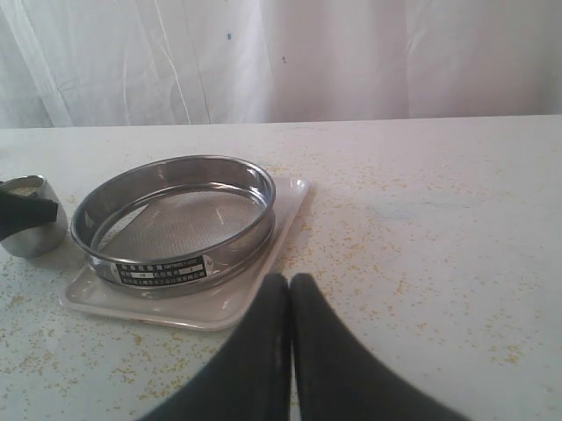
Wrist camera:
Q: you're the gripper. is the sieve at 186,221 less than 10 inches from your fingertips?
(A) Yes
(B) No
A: (B)
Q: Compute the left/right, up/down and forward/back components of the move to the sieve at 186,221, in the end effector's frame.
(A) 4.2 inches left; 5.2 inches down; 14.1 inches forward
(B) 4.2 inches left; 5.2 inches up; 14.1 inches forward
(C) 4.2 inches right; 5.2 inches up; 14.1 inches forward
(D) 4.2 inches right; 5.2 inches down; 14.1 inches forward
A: (A)
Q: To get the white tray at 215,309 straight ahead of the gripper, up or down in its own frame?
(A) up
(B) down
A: (B)
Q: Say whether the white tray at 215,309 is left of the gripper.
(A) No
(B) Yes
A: (B)
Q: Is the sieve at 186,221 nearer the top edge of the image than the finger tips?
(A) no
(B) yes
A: (B)
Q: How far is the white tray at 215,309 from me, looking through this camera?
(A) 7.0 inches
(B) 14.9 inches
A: (B)
